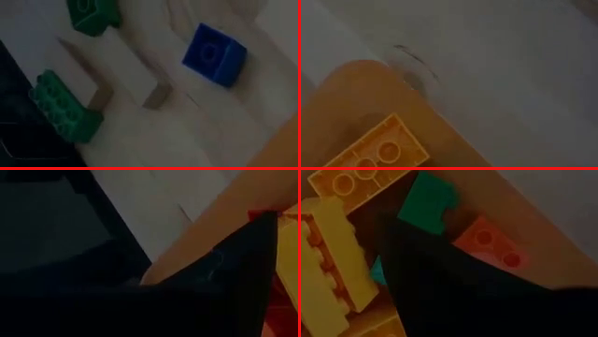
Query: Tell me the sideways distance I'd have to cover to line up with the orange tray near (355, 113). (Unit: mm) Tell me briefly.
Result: About 25 millimetres right.
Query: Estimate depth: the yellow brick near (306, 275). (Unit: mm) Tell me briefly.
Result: Roughly 156 millimetres.
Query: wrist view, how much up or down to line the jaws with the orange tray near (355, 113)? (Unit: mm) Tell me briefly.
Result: You need 20 millimetres up.
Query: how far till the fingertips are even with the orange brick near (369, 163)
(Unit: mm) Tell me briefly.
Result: That'd be 72 millimetres.
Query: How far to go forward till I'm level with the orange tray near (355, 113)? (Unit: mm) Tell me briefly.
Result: Still 105 millimetres.
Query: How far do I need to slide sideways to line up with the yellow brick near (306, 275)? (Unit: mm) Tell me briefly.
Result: For the yellow brick near (306, 275): 8 millimetres left.
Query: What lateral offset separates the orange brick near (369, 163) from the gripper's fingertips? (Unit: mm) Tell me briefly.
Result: Roughly 29 millimetres right for the orange brick near (369, 163).
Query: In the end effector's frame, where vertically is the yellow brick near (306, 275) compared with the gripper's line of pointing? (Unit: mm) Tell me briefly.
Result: Estimate: 50 millimetres down.
